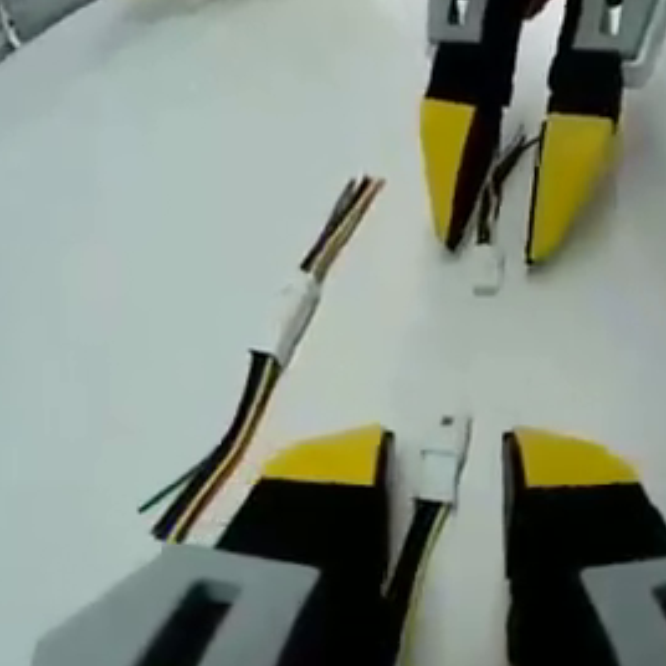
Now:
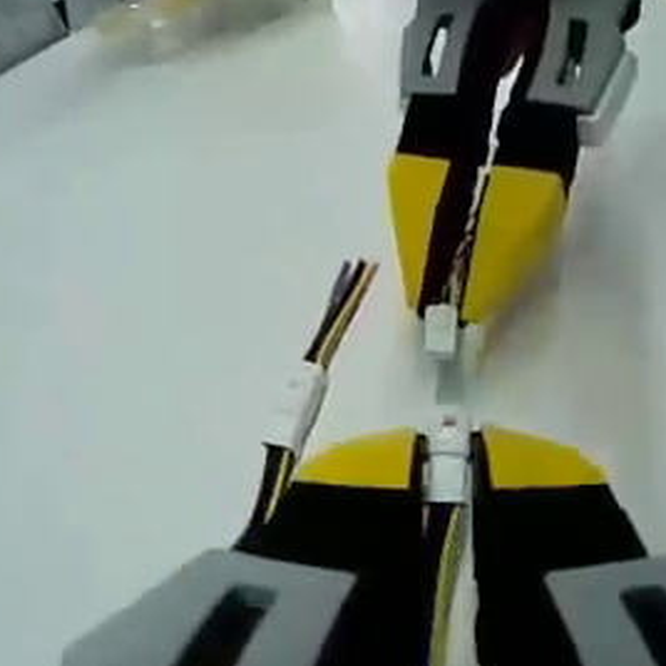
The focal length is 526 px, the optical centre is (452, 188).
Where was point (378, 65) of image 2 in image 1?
[409, 10]
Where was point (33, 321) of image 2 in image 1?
[52, 261]
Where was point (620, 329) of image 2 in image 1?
[638, 259]
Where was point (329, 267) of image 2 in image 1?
[343, 196]
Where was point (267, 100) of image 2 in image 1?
[292, 42]
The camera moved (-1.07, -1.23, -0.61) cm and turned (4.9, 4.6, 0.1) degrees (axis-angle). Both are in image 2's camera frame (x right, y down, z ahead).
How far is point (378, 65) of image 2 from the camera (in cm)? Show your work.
Match in image 1: (409, 10)
Lens distortion: too large to triangulate
Depth by eye ≈ 44.1 cm
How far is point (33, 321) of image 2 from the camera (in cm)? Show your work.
Match in image 1: (52, 261)
Lens distortion: too large to triangulate
Depth by eye ≈ 19.7 cm
